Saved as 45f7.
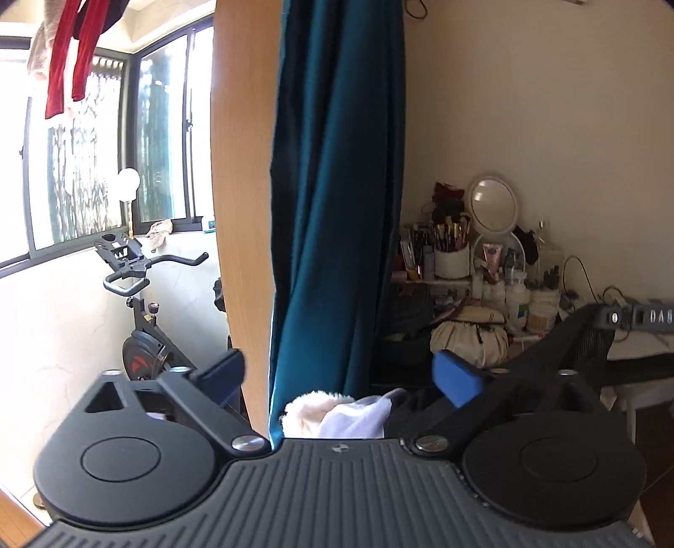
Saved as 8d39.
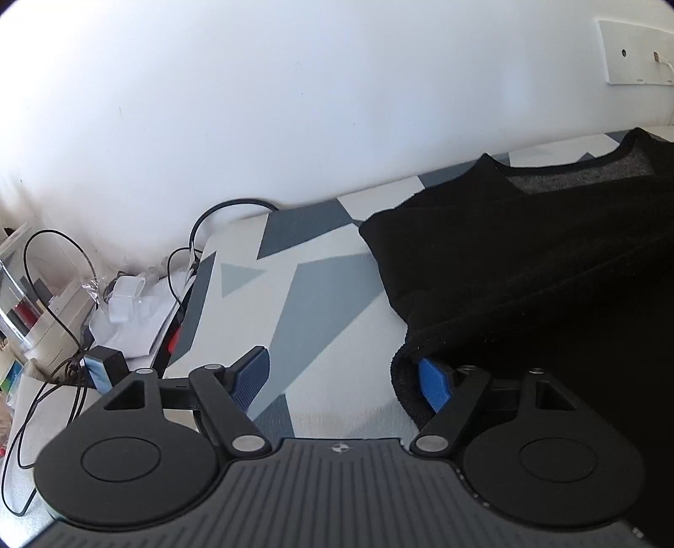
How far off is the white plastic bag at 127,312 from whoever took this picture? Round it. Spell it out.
thirty-six centimetres
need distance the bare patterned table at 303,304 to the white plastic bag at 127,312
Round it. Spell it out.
twenty-eight centimetres
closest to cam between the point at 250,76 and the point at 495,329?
the point at 495,329
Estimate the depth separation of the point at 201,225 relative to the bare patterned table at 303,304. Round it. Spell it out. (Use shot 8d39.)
fifteen centimetres
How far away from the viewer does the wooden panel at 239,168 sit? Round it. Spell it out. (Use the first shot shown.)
sixty-two centimetres
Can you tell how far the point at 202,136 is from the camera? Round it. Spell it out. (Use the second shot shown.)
thirty-two centimetres
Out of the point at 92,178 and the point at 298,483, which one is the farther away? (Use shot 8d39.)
the point at 92,178
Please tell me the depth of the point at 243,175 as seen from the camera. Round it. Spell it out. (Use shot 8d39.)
thirty-six centimetres
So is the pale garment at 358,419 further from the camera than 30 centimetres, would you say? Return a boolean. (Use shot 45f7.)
true
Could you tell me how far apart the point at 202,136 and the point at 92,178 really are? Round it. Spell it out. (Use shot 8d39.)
twenty centimetres
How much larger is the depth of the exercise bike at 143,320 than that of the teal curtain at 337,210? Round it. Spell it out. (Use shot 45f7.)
seventy-four centimetres
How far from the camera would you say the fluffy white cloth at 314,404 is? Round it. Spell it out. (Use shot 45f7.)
forty-nine centimetres
